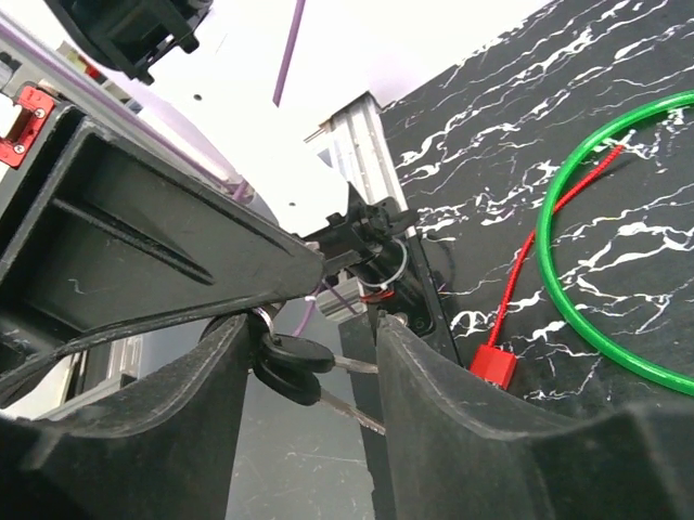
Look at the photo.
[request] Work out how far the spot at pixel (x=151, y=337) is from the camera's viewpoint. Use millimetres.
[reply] About 764 millimetres.
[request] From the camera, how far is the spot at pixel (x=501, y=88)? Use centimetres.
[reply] Its depth is about 60.2 centimetres.
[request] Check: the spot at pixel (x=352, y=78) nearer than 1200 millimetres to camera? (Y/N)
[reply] Y
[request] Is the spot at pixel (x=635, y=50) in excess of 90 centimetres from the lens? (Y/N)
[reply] N
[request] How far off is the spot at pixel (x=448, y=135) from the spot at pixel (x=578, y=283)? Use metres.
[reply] Best guess: 0.263 metres.
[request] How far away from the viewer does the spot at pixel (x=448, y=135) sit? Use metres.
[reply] The spot at pixel (x=448, y=135) sits about 0.612 metres away.
